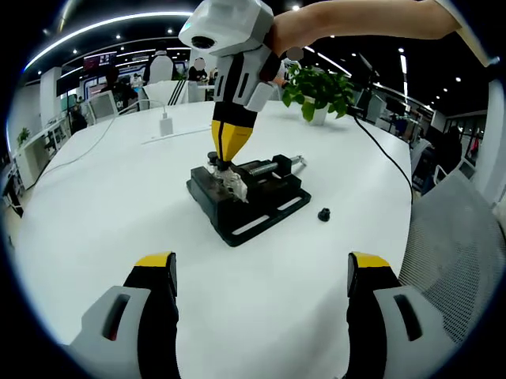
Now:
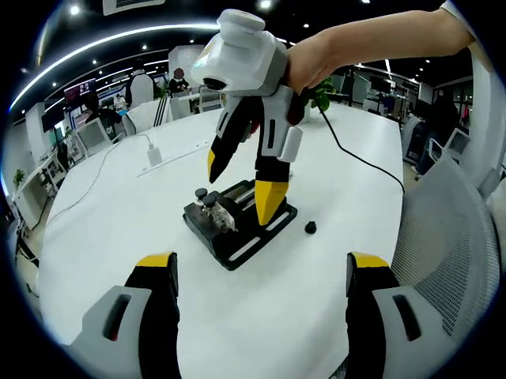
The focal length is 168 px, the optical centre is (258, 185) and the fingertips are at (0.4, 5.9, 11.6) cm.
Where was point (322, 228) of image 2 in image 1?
[335, 217]
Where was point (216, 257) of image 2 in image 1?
[218, 229]
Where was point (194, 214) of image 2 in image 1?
[201, 176]
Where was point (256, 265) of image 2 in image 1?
[262, 244]
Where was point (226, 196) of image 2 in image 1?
[240, 167]
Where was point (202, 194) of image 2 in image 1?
[215, 156]
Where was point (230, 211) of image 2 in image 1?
[243, 179]
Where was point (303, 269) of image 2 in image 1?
[314, 256]
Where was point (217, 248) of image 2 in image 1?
[223, 217]
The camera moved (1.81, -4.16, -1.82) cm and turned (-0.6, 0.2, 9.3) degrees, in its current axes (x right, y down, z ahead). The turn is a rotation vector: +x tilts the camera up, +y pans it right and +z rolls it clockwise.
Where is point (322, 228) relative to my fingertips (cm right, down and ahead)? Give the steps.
Match in image 1: (335, 217)
Lens distortion: too large to triangulate
Depth ≈ 25.1 cm
Right of the camera ≈ 10.3 cm
Down from the camera ≈ 7.0 cm
From the fingertips = (right, down, depth) - fingertips = (10.3, 7.0, 25.1) - (0.4, 5.9, 11.6) = (9.9, 1.1, 13.5) cm
Between the fingers? no
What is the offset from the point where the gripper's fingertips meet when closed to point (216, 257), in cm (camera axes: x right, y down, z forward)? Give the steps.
Match in image 1: (218, 229)
Lens distortion: too large to triangulate
Depth ≈ 20.5 cm
Right of the camera ≈ -5.7 cm
Down from the camera ≈ 9.7 cm
From the fingertips = (right, down, depth) - fingertips = (-5.7, 9.7, 20.5) - (0.4, 5.9, 11.6) = (-6.1, 3.8, 8.9) cm
Between the fingers? no
